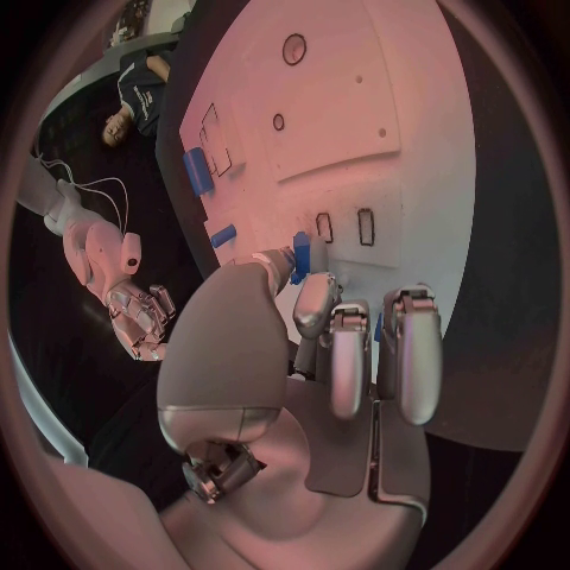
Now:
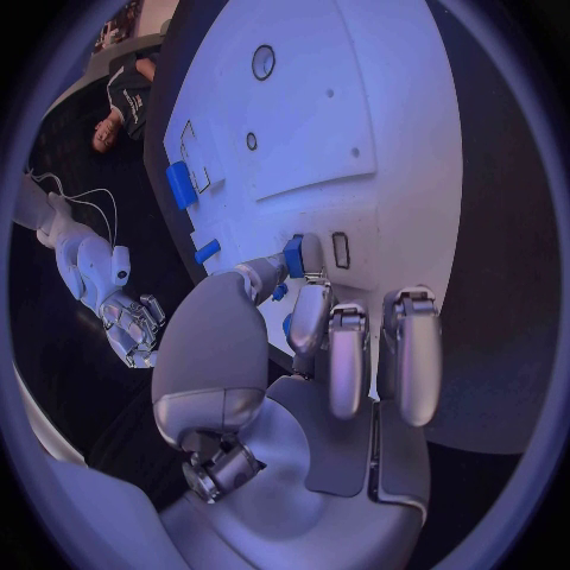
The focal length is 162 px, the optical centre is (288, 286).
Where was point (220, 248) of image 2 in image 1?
[236, 234]
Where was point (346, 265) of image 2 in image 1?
[370, 242]
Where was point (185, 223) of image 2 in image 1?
[198, 213]
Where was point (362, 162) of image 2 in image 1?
[388, 141]
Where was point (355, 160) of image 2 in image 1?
[381, 140]
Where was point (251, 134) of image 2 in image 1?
[278, 116]
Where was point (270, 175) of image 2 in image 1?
[296, 154]
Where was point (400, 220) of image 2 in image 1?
[422, 197]
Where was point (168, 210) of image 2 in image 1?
[180, 201]
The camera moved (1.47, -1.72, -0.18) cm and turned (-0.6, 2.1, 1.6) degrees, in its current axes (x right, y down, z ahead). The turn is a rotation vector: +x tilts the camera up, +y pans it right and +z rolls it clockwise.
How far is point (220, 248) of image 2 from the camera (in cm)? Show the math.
Match in image 1: (236, 234)
Lens distortion: too large to triangulate
Estimated depth ≈ 22.8 cm
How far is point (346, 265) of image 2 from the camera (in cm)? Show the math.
Match in image 1: (370, 242)
Lens distortion: too large to triangulate
Estimated depth ≈ 11.8 cm
